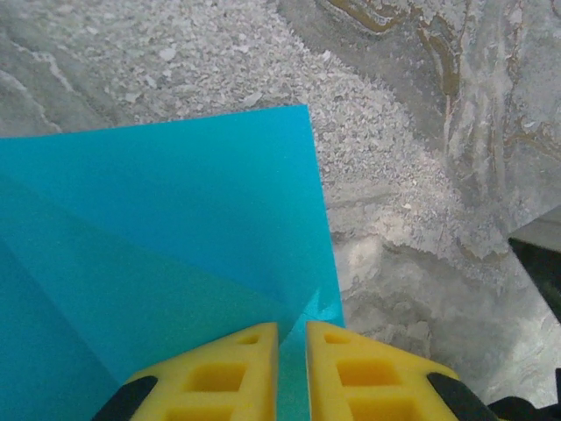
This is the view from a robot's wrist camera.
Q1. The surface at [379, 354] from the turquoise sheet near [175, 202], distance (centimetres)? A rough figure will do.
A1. 6cm

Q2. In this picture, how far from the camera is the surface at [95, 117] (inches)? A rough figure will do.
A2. 3in

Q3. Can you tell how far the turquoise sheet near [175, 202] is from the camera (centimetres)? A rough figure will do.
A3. 8cm

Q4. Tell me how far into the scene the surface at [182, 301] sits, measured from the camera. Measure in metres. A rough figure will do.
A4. 0.08m

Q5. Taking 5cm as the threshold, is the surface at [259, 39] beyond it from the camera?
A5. yes

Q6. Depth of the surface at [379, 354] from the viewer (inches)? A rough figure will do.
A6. 3in

